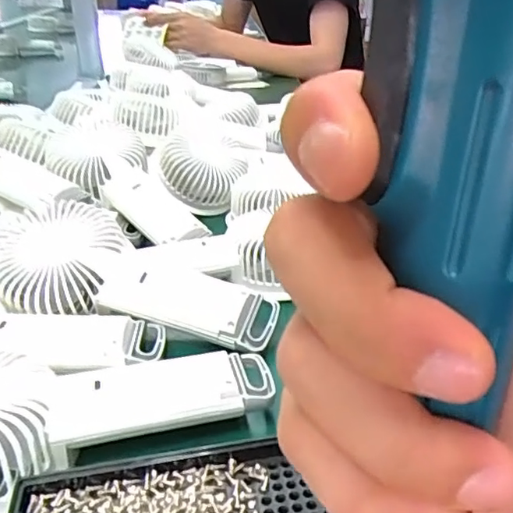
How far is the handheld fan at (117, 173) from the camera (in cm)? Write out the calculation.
Opposite edges: (61, 127), (210, 234)
Actual span ≈ 15.4 cm
Span in pixels = √((210 - 61)² + (234 - 127)²) = 183 px
Focal length ≈ 550 px
Distance = focal length × actual span / span in pixels = 550 × 15.4 / 183 = 46.3 cm
